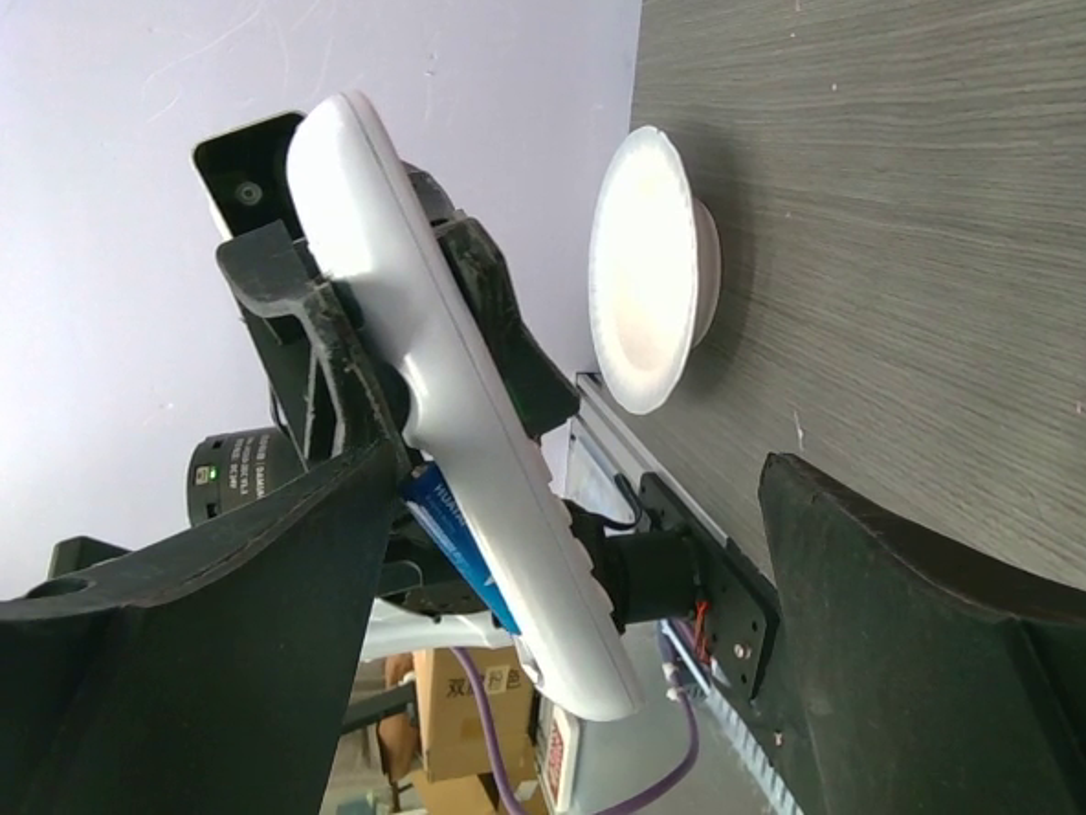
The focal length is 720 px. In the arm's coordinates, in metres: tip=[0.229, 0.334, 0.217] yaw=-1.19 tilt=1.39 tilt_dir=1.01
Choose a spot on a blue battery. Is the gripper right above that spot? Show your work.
Blue battery: at (426, 492)
Going straight down, the gripper lands at: (576, 460)
Offset right in the picture ≈ -0.006 m
Offset up in the picture ≈ -0.006 m
Picture right, in the arm's axes = (cos(yaw), sin(yaw)) = (cos(-1.19), sin(-1.19)) = (0.372, -0.928)
Picture up, in the arm's axes = (-sin(yaw), cos(yaw)) = (0.928, 0.372)
Move = offset right × picture right + offset up × picture up = -0.006 × (0.372, -0.928) + (-0.006) × (0.928, 0.372) = (-0.008, 0.003) m
Goal = tip + move = (0.229, 0.334) + (-0.008, 0.003) = (0.221, 0.337) m
Distance to move = √((-0.008)² + 0.003²) = 0.009 m
Lined up (within 0.02 m)? 0.009 < 0.02, so yes
